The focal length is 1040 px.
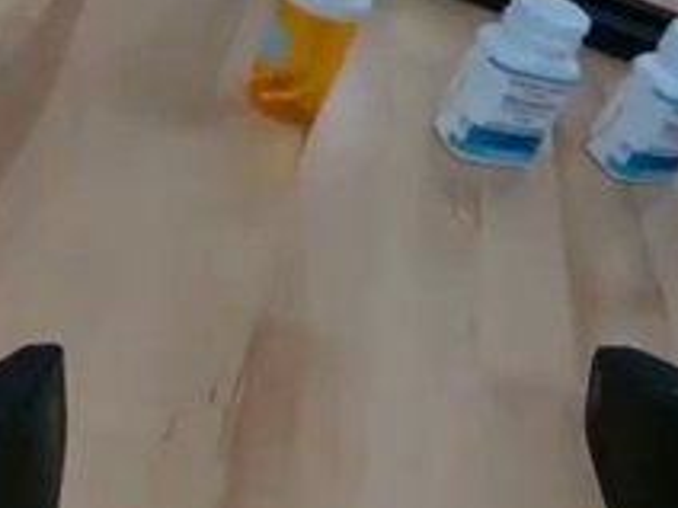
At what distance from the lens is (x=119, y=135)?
1.466 ft

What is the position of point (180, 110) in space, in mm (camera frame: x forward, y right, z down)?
(477, -74, -67)

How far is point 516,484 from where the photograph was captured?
0.375 metres

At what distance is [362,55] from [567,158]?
0.127 metres

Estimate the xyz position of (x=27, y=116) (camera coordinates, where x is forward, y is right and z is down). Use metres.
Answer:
(0.433, -0.134, -0.059)

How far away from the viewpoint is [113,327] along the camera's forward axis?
1.176 ft

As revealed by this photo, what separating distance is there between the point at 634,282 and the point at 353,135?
0.152 meters

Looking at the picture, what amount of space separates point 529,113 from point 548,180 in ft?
0.156

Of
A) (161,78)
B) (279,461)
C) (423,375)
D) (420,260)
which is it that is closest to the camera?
(279,461)

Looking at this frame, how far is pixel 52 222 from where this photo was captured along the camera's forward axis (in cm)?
38.7

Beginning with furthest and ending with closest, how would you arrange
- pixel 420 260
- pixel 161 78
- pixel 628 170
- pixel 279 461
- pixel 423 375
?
pixel 628 170
pixel 161 78
pixel 420 260
pixel 423 375
pixel 279 461

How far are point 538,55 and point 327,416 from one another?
23.0 centimetres

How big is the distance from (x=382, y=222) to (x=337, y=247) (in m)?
0.034

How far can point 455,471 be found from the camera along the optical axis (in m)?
0.368

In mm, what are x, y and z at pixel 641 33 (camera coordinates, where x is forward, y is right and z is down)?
(712, 202, -149)

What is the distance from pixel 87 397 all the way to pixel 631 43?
0.505 meters

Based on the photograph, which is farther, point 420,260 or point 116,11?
point 116,11

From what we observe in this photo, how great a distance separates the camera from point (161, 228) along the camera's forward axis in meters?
0.409

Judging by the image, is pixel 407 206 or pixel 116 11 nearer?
pixel 407 206

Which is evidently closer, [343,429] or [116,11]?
[343,429]

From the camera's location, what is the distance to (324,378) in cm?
37.8

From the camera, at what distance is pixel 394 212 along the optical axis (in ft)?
1.566

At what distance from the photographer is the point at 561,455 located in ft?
1.298
